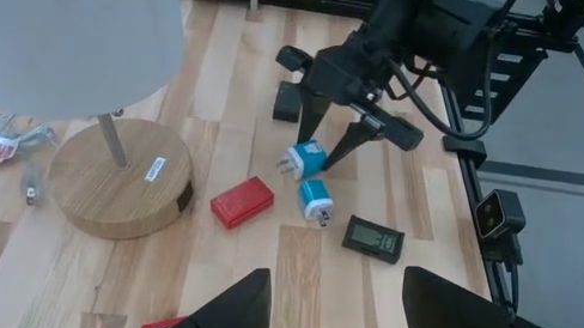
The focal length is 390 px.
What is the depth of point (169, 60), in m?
0.275
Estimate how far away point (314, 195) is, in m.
0.425
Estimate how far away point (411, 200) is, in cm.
48.0
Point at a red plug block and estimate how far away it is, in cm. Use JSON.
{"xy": [247, 200], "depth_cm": 42.5}
